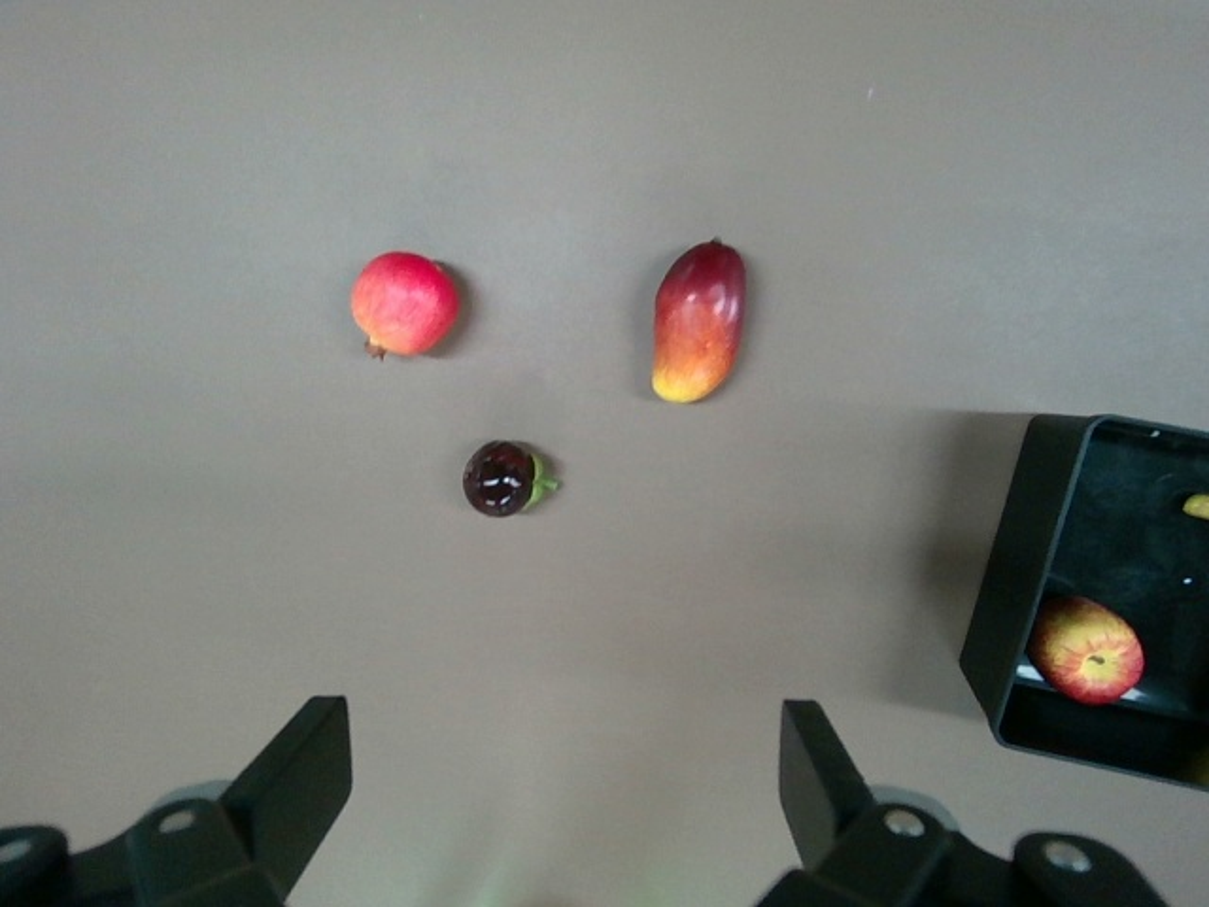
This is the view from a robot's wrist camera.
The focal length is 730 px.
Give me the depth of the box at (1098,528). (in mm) ~579 mm
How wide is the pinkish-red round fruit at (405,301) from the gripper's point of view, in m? ~0.081 m
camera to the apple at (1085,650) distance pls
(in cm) ~53.2 cm
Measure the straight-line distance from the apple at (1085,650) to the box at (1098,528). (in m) ~0.106 m
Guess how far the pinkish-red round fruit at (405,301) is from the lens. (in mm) ~548 mm
